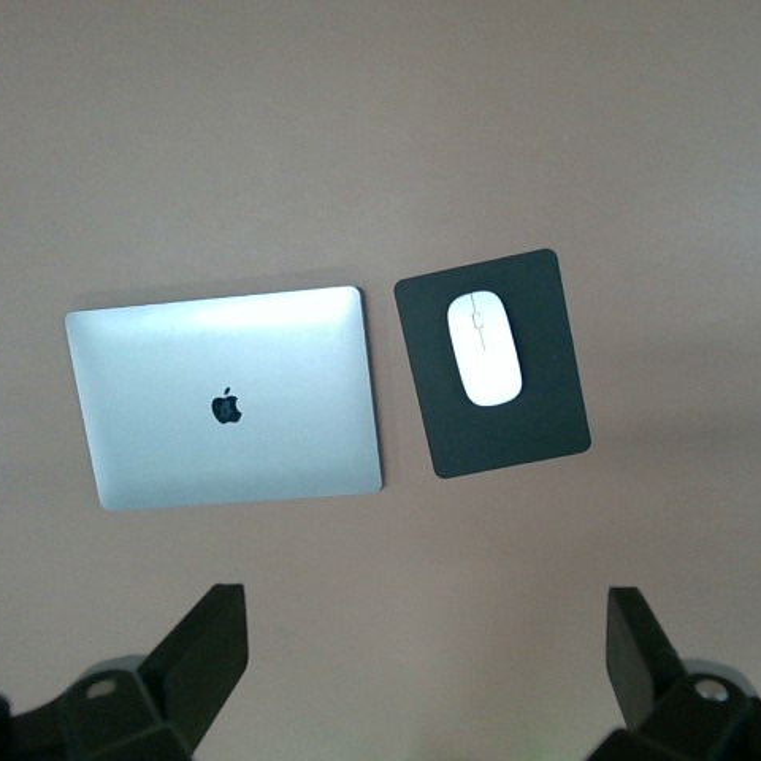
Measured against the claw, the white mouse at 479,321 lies right.
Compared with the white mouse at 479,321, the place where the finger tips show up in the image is lower.
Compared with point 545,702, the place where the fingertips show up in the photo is higher.
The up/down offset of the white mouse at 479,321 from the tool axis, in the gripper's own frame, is 8.8 cm up.
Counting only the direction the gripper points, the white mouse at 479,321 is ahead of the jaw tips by 43.7 cm.
